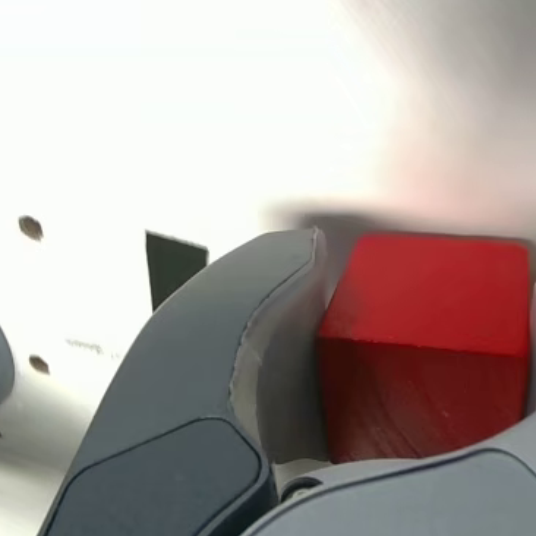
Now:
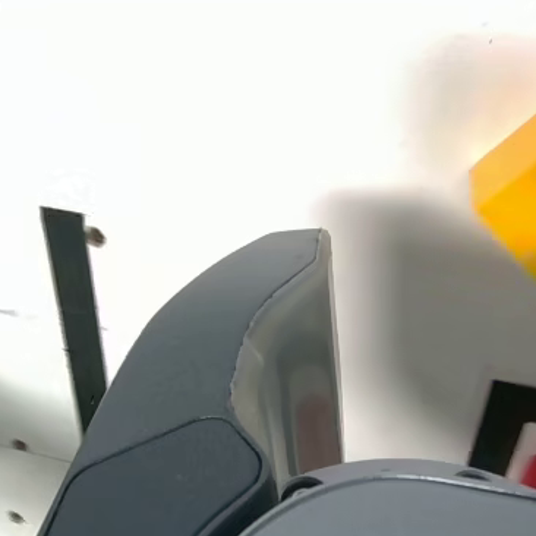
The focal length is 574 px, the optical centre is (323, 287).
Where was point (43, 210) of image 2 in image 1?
[147, 236]
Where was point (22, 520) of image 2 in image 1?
out of view
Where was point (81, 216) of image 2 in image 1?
[204, 250]
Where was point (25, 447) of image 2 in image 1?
hidden
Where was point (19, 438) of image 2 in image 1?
hidden
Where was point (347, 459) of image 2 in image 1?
out of view
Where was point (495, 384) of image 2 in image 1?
out of view
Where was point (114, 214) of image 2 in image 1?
hidden
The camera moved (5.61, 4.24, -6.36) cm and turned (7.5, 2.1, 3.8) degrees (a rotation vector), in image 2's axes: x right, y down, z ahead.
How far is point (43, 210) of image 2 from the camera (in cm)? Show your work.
In image 1: (147, 236)
Lens distortion: small
Without the rotation = (147, 236) rotated by (-7.5, -2.1, -3.8) degrees = (123, 324)
Parallax in y = 324 − 210 = 114 px
Pixels from centre = 324 − 287 = 37 px
Depth = (focal length × move down − pixels from centre × move ahead) ÷ parallax = (574 × 4.24 − 37 × (-6.36)) ÷ 114 = (2433.76 − (-235.32)) ÷ 114 = 2669.08 ÷ 114 = 23.4 cm
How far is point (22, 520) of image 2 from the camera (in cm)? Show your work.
In image 1: out of view, so can't triangulate
Estimated depth ≈ 34.3 cm
